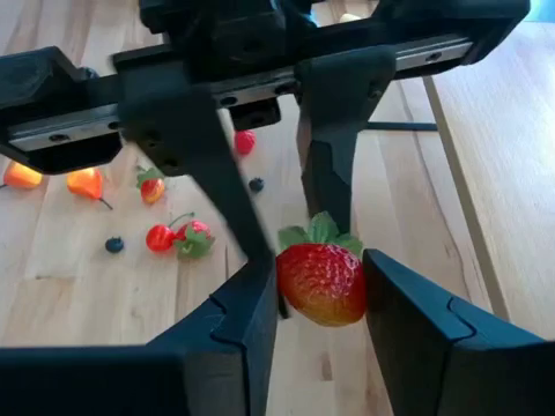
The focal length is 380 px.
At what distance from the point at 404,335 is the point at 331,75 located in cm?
7.6

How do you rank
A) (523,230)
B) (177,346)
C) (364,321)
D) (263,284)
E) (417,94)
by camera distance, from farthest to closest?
(417,94) → (364,321) → (523,230) → (263,284) → (177,346)

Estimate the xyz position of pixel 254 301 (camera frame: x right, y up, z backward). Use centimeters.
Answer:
(-0.4, -1.8, -7.4)

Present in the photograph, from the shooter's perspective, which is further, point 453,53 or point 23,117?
point 453,53

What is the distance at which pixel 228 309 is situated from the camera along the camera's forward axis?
0.231ft

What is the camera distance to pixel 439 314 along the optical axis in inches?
2.65

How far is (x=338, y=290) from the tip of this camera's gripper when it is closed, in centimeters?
1.3

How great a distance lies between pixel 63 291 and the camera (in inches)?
12.86

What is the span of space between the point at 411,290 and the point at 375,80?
0.07m

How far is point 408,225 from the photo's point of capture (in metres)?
0.38

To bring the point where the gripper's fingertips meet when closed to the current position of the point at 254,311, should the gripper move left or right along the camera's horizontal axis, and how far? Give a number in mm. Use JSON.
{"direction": "left", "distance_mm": 18}

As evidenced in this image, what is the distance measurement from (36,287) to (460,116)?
1.210ft

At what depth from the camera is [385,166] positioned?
0.42 meters

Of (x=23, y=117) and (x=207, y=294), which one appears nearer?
(x=23, y=117)

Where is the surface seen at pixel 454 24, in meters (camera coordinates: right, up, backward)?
(0.065, 0.067, -0.134)

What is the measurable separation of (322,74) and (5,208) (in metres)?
0.37

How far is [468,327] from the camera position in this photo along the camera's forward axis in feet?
0.20

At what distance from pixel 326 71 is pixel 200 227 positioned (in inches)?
9.59

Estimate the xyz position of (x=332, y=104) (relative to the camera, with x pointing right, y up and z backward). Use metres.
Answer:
(0.017, 0.032, -0.117)

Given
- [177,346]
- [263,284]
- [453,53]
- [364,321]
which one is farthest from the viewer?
[364,321]

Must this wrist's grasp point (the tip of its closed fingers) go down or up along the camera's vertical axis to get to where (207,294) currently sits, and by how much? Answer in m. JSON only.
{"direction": "down", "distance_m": 0.058}

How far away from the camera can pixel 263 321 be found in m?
0.07

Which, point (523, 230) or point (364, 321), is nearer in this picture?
point (523, 230)

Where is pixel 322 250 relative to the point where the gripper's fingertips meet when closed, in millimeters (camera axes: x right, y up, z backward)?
(-2, 7, 8)

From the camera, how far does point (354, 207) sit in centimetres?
38.8

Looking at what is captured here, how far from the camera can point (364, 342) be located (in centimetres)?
32.3

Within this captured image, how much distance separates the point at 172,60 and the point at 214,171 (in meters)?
0.04
